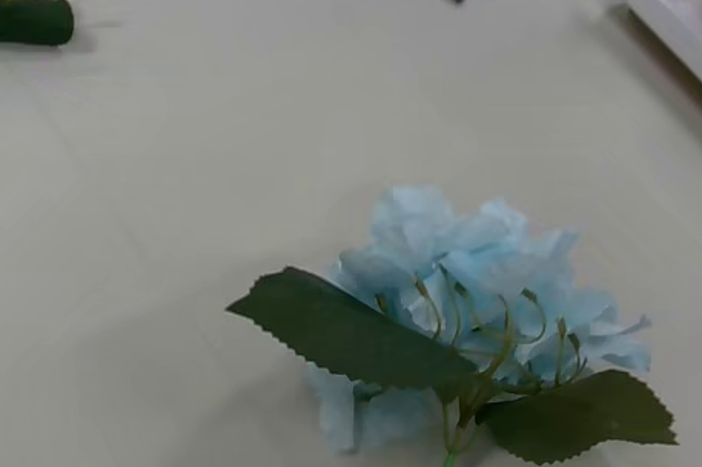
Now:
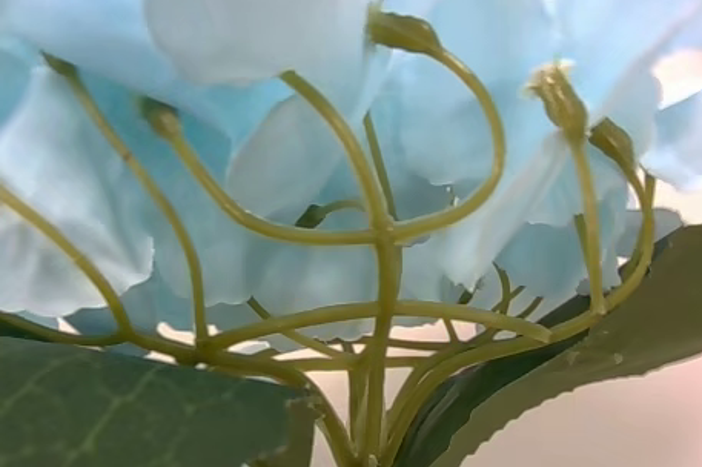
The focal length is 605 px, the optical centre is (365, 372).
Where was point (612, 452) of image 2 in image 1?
hidden
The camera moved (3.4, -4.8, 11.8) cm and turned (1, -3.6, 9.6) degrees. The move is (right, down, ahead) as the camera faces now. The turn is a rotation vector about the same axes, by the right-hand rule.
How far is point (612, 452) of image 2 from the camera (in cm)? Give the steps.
Same point in image 1: hidden, so can't triangulate
Depth ≈ 23.2 cm
